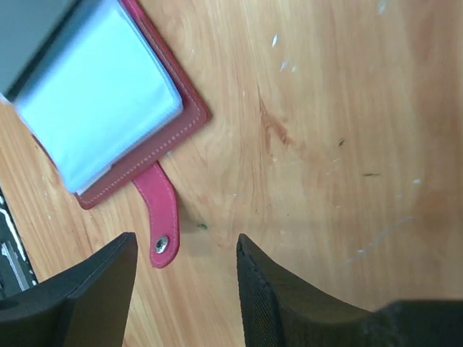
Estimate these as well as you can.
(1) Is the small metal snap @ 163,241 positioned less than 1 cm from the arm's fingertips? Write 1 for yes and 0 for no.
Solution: 0
